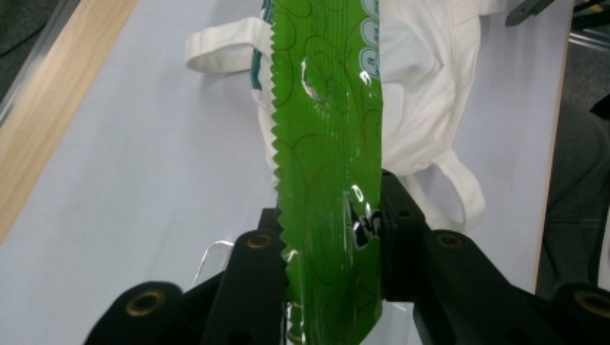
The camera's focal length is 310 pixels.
The spot at 134,121 lies at roughly 32.5 centimeters from the camera.
The spot at 607,161 is more remote from the camera than the spot at 23,288 by 15.1 centimeters.
The camera is separated from the spot at 320,69 by 7.7 centimeters.
